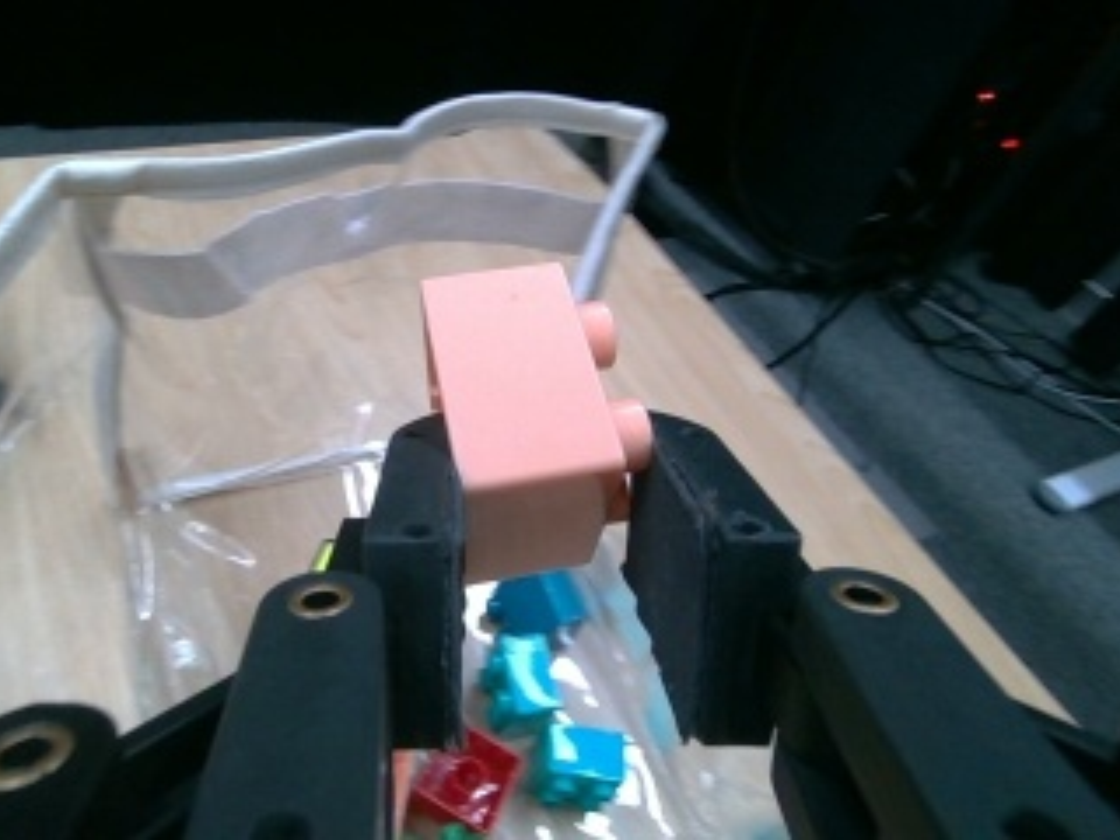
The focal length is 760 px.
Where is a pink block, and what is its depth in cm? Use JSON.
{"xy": [551, 446], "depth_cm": 9.2}
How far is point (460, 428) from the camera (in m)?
0.093
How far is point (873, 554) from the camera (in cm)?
41.9
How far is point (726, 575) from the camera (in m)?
0.074
